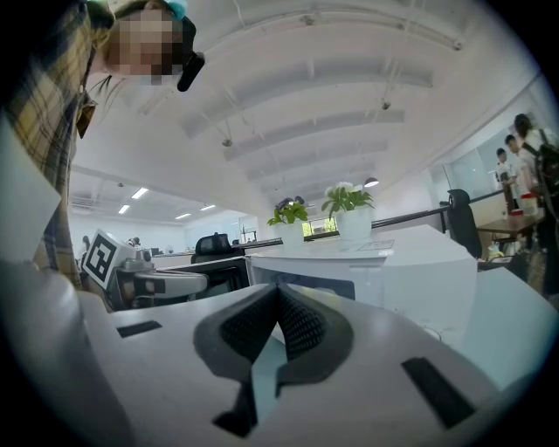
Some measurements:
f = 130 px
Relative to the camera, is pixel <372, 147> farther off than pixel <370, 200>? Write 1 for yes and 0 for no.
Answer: 1
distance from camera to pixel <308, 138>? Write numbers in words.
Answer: three hundred thirty-three centimetres
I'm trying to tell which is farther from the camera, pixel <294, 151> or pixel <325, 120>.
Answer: pixel <294, 151>
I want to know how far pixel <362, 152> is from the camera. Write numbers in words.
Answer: three hundred seventy-one centimetres
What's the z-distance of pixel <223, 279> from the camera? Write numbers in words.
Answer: thirty-three centimetres
